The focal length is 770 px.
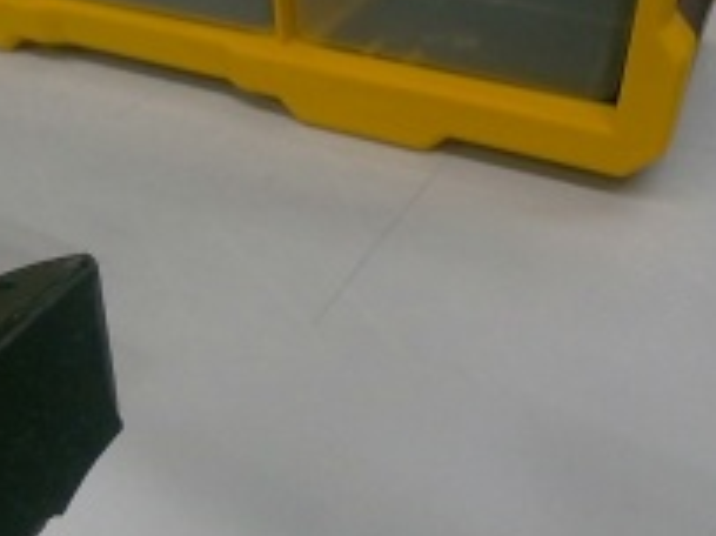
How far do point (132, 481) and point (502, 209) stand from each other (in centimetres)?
13.3

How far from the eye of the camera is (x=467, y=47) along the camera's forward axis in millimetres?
244

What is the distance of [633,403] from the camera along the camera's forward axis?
0.180 m

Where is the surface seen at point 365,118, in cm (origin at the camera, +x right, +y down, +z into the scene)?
(0.3, -5.2, 26.5)

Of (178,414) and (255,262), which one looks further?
(255,262)

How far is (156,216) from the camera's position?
0.796 ft

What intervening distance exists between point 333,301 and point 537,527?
82 mm

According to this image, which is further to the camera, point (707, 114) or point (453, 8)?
point (707, 114)

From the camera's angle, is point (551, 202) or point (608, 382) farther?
point (551, 202)

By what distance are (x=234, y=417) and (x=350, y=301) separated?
0.153ft

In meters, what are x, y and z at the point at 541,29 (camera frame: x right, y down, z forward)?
(0.056, -0.072, 0.228)

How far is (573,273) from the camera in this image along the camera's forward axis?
216mm

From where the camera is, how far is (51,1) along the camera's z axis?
31.1 centimetres

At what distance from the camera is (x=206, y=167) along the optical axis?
10.34 inches

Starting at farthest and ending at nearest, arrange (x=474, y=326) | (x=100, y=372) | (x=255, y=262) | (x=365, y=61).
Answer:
(x=365, y=61) → (x=255, y=262) → (x=474, y=326) → (x=100, y=372)

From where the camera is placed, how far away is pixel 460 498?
163 millimetres

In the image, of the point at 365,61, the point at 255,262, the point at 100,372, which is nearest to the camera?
the point at 100,372

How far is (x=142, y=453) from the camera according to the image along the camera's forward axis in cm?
17.5

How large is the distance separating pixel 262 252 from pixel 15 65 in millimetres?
168

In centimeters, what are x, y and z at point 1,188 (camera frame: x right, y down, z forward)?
(-11.4, -2.6, 25.6)

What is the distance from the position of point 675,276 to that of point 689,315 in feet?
0.050

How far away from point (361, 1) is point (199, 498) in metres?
0.166

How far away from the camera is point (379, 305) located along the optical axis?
0.685 feet
